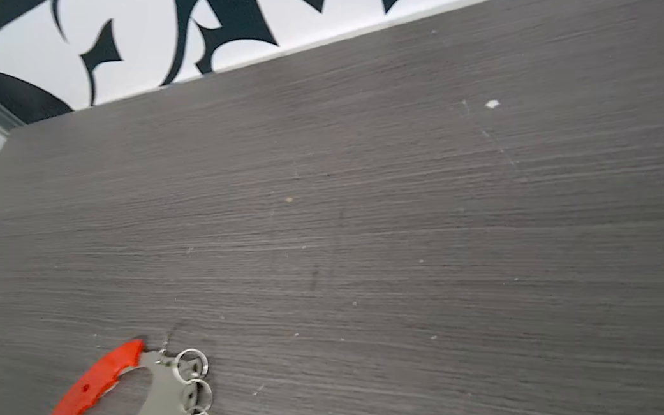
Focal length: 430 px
[request] Work out how far point (71, 379) is from the camera's viewpoint. [cm]
[reply] It's roughly 34.2 cm from the lens.
[request] Out of point (142, 101) and point (494, 240), which is closer in?
[reply] Point (494, 240) is nearer.
[request] Find which of point (587, 18) and point (508, 341) lies farther from the camera.
[reply] Farther: point (587, 18)
[request] Of point (443, 100) and point (124, 237), which is a longer way from the camera?
[reply] That would be point (124, 237).
[request] Roughly how far is point (443, 100) from point (508, 341) in the actual scene? [cm]
[reply] Looks like 17.8 cm.
[request] Could you work out the distance between point (142, 101) and point (124, 237)? [cm]
[reply] About 19.8 cm, straight-line.
